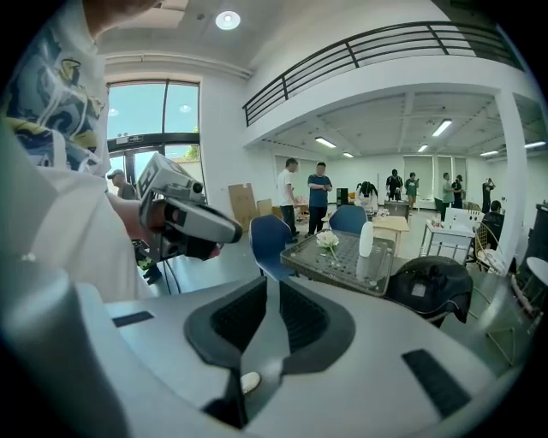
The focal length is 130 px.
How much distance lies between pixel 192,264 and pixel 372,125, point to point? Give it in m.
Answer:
5.509
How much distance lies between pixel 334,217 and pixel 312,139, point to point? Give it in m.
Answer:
3.741
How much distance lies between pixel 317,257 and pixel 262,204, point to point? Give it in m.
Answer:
3.591
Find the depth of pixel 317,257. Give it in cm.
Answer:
78.1
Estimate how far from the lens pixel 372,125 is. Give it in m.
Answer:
2.544
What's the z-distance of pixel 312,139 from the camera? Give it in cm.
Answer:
397.8
